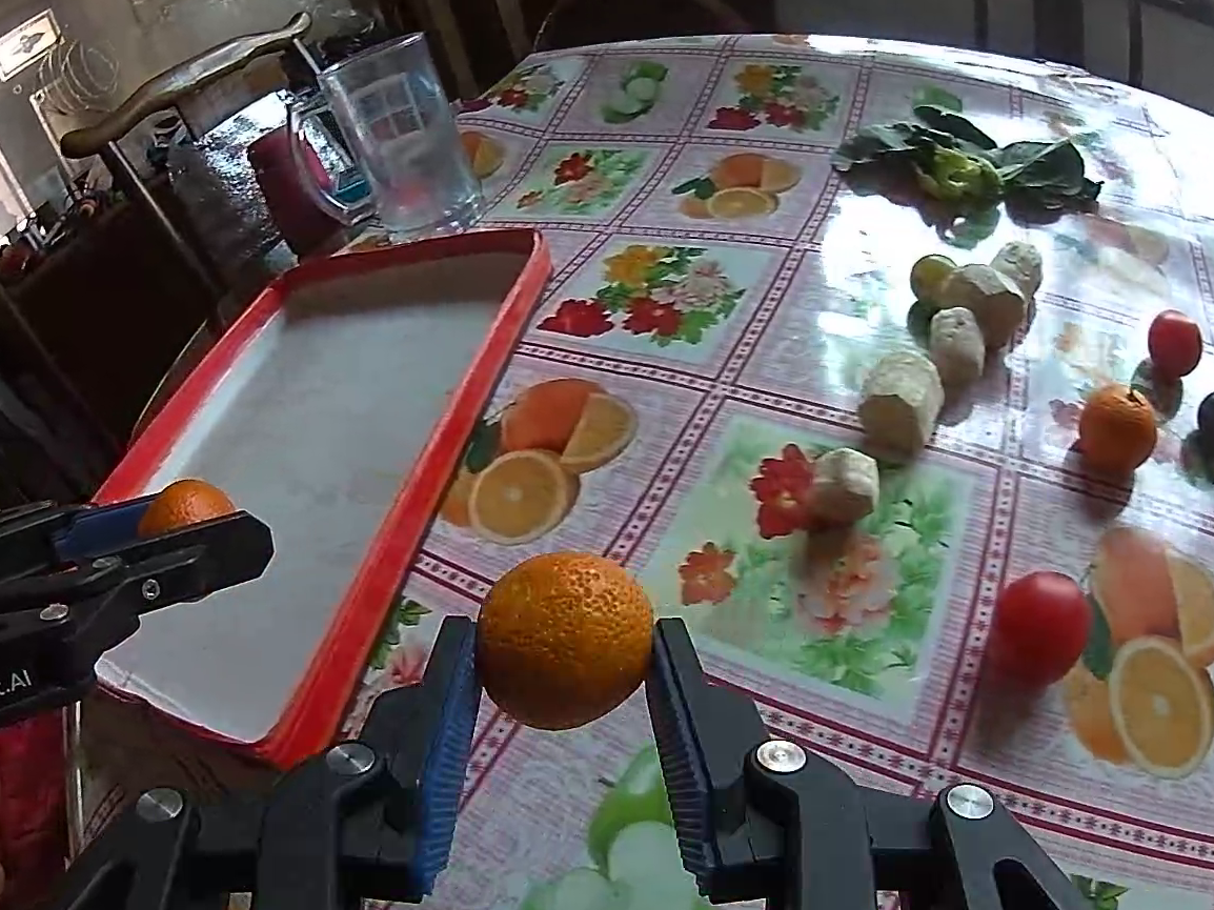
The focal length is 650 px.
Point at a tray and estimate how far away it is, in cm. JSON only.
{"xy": [334, 406], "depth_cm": 33.2}
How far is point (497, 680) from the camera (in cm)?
10.9
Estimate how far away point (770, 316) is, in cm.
29.0
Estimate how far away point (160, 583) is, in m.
0.137
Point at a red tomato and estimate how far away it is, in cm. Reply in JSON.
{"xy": [1041, 625], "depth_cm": 13.7}
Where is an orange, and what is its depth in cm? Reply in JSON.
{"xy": [568, 620], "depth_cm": 10.7}
